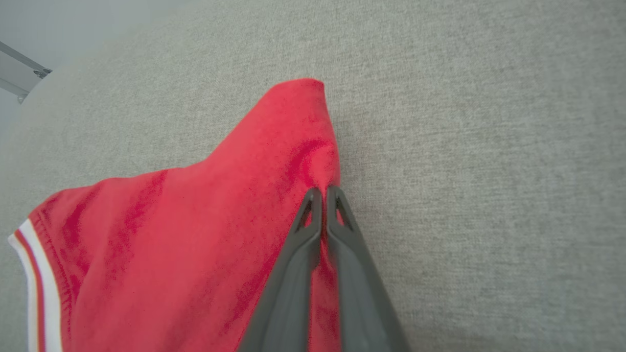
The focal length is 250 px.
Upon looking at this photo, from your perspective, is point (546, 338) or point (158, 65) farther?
point (158, 65)

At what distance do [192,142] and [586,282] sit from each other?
0.755 ft

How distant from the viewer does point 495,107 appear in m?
0.128

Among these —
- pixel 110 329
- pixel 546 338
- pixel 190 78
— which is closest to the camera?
pixel 546 338

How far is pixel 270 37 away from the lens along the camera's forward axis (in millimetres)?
202

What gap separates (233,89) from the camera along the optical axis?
0.634ft

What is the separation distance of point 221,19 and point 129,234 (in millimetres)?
210

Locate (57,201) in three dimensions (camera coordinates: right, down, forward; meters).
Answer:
(-0.176, 0.018, 0.167)

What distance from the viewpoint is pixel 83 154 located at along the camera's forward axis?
0.773 feet

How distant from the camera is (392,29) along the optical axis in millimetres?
165

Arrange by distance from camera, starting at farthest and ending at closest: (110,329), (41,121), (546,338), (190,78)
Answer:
(41,121) > (190,78) > (110,329) > (546,338)

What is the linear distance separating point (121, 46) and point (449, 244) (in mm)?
402

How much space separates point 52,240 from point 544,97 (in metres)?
0.292

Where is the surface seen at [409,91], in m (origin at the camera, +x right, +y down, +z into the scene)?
(0.056, -0.049, 0.146)

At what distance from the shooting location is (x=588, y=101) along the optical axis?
0.115m

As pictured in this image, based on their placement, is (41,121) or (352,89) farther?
(41,121)

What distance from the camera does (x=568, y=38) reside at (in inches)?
5.03

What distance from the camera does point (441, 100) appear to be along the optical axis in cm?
13.7

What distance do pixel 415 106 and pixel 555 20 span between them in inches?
3.70

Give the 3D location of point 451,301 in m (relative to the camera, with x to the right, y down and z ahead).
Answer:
(0.060, 0.054, 0.108)

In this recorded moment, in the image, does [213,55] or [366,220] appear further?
[213,55]

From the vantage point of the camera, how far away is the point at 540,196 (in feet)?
0.358

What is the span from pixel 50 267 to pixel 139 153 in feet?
0.317
